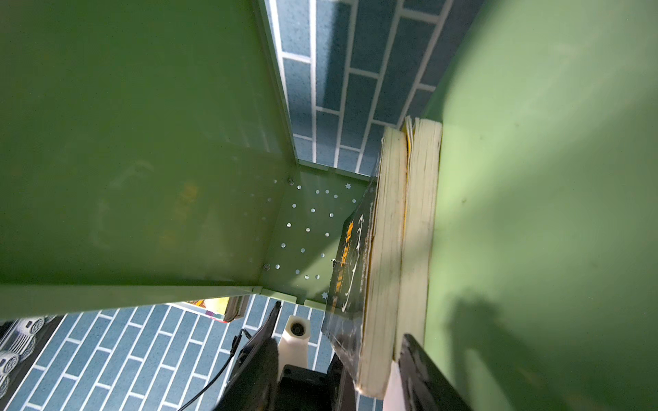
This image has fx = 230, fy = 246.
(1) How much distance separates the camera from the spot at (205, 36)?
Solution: 0.118 m, roughly.
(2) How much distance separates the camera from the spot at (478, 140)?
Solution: 0.103 m, roughly.
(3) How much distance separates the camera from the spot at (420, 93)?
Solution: 0.288 m, roughly.
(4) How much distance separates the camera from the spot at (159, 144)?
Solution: 0.106 m, roughly.
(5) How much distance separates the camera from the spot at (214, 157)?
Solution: 0.149 m, roughly.
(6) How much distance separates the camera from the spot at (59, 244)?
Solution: 0.076 m, roughly.
